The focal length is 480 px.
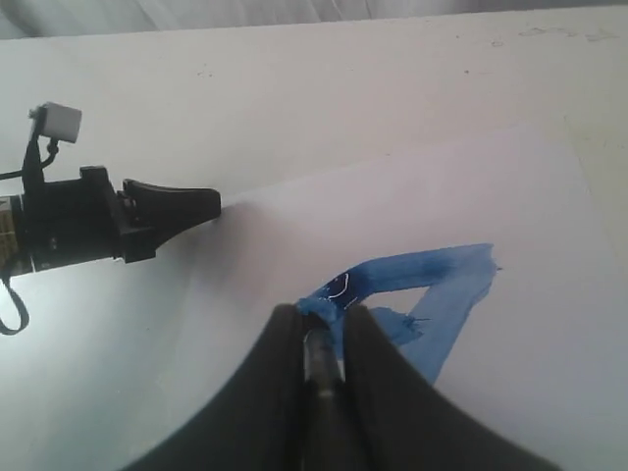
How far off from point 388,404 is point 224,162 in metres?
0.407

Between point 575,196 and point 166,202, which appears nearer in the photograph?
point 575,196

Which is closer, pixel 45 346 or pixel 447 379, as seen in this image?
pixel 447 379

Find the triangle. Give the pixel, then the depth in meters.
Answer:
(422, 295), 0.303 meters

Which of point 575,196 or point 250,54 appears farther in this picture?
point 250,54

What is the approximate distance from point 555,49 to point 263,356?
1.216 ft

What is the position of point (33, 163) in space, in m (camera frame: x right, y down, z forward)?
(-0.192, -0.035, 0.335)

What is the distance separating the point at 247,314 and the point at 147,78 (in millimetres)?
400

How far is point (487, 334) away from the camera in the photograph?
0.277 m

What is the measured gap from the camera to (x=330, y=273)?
1.117ft

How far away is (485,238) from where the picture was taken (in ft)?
1.010

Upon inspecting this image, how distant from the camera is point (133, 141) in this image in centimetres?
54.9

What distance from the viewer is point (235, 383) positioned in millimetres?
85

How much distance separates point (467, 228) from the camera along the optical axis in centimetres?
31.6

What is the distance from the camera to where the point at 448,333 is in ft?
0.934

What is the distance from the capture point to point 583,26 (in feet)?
1.217

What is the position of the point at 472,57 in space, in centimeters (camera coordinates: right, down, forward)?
(13.1, -12.9, 40.0)

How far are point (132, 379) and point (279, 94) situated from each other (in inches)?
11.41

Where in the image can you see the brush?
[321,360]

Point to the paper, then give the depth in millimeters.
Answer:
(530, 217), 304 millimeters
